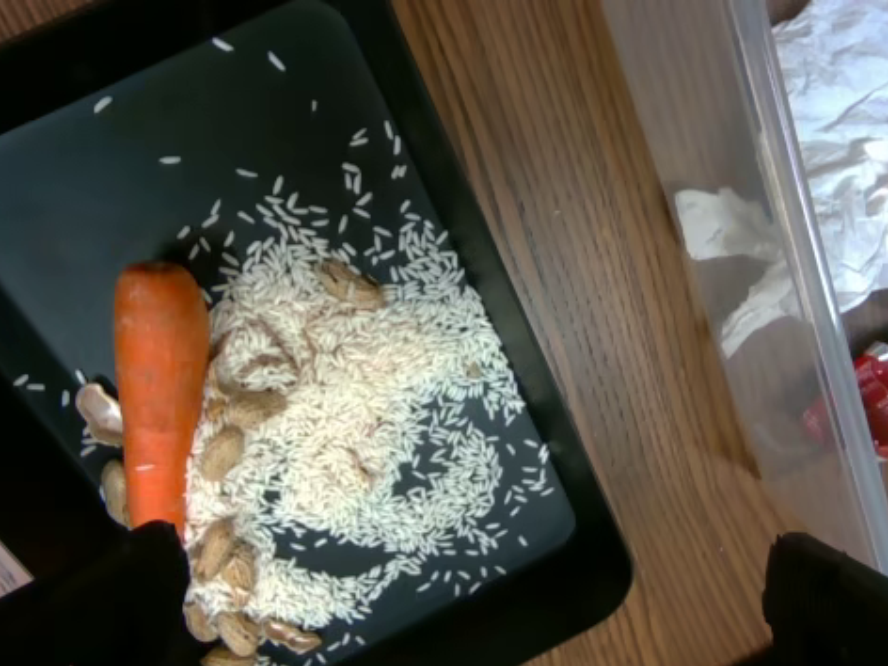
**lateral/vertical alignment correction for the black tray @ 6,172
Use a full sentence.**
The planar move that aligns the end effector with the black tray @ 6,172 is 15.7 centimetres to the left and 3.4 centimetres up.

**How much distance separates the camera from the black tray @ 6,172? Use a full sentence.**
The black tray @ 6,172 lies at roughly 20.2 centimetres from the camera.

